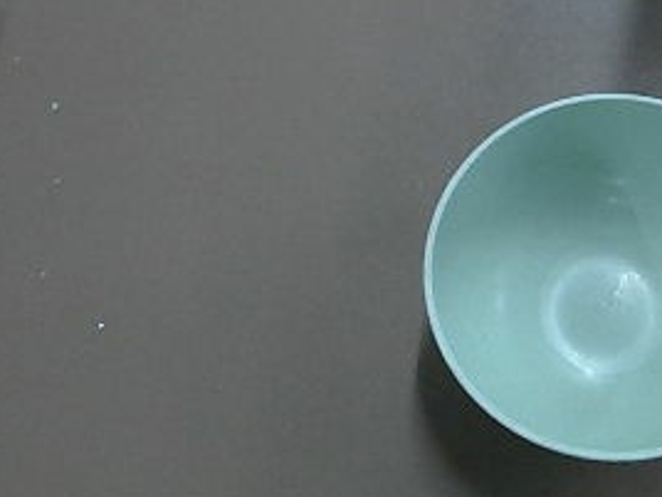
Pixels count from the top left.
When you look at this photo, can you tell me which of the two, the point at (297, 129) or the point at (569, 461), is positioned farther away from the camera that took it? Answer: The point at (297, 129).
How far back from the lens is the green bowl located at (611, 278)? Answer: Around 440 mm.
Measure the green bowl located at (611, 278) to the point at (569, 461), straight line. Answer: Around 73 mm.
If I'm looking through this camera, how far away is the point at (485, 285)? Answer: Around 431 mm.
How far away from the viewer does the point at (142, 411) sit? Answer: Around 473 mm.
